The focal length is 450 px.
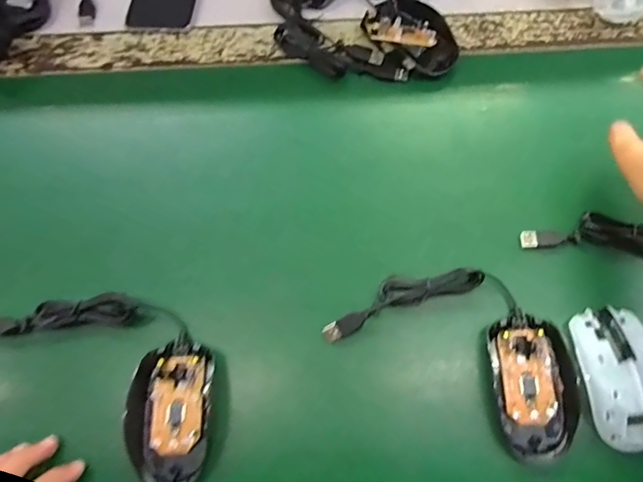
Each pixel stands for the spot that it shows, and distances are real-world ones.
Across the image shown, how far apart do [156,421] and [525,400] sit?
0.275 m

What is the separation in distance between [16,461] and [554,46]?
1.887 feet

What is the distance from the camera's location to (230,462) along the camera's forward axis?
0.594 meters

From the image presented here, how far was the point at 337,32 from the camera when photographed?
461mm

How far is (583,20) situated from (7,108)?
22.76 inches

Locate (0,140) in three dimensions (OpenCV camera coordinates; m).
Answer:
(-0.313, -0.099, 0.475)

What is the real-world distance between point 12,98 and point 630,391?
0.592 m

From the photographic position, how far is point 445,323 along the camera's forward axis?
1.977 ft

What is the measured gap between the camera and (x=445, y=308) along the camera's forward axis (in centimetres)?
60.2

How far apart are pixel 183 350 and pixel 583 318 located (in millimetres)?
318

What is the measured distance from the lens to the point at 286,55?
46.2 centimetres

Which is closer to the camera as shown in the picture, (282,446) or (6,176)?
(6,176)

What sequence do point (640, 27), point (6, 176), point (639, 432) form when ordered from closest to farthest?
point (639, 432), point (640, 27), point (6, 176)

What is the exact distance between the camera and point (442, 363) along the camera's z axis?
603 millimetres

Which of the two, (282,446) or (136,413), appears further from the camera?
(282,446)

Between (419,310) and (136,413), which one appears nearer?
(136,413)

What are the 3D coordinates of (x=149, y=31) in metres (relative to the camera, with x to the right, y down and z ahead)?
(-0.172, -0.212, 0.474)

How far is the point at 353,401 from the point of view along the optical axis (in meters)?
0.616

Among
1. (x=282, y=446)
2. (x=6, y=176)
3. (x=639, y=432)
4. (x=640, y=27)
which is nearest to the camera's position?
(x=639, y=432)

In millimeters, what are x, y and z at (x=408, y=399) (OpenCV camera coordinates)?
(121, 219, 610)

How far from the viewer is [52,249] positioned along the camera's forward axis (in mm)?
535

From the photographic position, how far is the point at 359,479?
0.604m

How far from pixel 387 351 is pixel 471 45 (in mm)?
396
